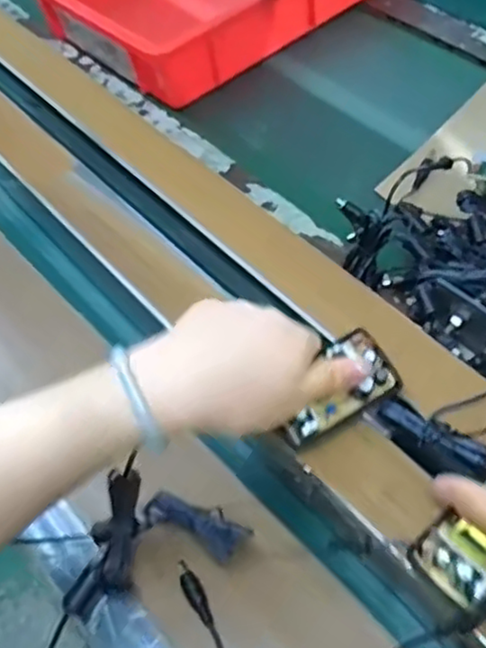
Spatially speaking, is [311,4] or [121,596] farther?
[311,4]

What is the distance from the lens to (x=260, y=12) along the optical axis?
0.75 metres

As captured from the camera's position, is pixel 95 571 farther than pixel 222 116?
No

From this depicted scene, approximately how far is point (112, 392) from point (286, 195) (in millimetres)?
357

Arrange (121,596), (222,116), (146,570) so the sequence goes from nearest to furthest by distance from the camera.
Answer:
(121,596) → (146,570) → (222,116)

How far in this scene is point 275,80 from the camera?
771 mm

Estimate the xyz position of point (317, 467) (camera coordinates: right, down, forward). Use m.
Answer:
(0.046, 0.087, 0.411)

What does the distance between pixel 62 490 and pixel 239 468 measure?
0.10 metres

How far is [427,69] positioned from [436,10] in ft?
0.30

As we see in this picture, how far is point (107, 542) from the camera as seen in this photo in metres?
0.42

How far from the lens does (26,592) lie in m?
1.19

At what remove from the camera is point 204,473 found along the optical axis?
64.0cm

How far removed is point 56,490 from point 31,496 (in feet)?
0.04

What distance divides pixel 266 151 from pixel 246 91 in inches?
4.72

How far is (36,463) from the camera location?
34.7 centimetres

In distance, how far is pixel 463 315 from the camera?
48.4 cm

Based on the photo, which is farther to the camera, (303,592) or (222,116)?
(222,116)

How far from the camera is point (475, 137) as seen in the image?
2.083 feet

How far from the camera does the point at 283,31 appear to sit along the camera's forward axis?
30.95 inches

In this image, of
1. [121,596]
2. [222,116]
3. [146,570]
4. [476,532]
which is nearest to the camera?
[476,532]

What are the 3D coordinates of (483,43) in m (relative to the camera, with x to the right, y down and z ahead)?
(0.277, -0.322, 0.767)

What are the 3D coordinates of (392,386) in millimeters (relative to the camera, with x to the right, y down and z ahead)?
(95, 40, 423)

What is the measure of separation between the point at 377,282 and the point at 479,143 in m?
0.19
